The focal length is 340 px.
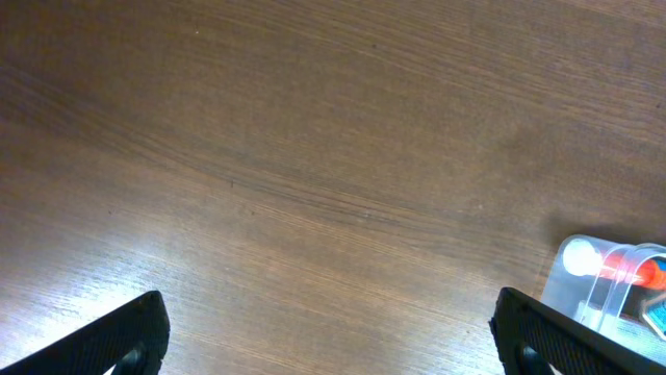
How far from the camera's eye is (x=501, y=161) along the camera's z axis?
1.135ft

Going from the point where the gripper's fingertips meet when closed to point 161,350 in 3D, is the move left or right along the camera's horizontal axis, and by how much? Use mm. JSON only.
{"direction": "left", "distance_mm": 46}

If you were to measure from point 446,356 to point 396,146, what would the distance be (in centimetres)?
23.1

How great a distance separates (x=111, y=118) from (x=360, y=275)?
323 mm

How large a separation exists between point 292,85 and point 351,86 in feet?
0.201

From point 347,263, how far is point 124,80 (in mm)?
314

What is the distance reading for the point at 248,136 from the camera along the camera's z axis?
0.361 meters

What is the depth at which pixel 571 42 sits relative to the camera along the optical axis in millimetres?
335

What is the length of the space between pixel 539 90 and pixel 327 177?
0.234 metres

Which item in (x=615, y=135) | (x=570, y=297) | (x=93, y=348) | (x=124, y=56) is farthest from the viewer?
(x=124, y=56)

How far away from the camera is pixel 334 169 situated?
14.07 inches

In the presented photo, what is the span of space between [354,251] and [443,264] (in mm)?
95

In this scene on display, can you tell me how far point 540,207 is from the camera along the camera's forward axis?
1.134ft

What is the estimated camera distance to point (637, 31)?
331mm

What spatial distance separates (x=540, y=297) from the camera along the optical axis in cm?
35.0

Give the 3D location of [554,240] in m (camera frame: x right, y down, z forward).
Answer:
(0.227, 0.053, 0.347)

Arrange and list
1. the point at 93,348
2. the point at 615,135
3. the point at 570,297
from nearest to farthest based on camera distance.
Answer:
1. the point at 93,348
2. the point at 570,297
3. the point at 615,135

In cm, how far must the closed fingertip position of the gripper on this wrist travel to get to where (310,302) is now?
28.7

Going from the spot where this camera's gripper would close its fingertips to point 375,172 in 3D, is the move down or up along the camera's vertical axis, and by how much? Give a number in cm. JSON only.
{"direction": "up", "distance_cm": 5.1}

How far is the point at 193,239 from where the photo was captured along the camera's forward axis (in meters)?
0.371

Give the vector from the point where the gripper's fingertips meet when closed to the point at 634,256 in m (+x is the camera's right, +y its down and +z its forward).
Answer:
(0.225, 0.017, 0.154)

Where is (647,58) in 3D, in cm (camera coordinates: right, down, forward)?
(31.0, -12.9, 33.2)

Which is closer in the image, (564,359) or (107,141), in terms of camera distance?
(564,359)

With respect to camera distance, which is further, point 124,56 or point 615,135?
point 124,56

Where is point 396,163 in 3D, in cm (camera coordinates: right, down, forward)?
(6.5, -2.7, 35.3)

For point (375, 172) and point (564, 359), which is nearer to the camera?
point (564, 359)

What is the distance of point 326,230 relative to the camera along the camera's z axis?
361 mm
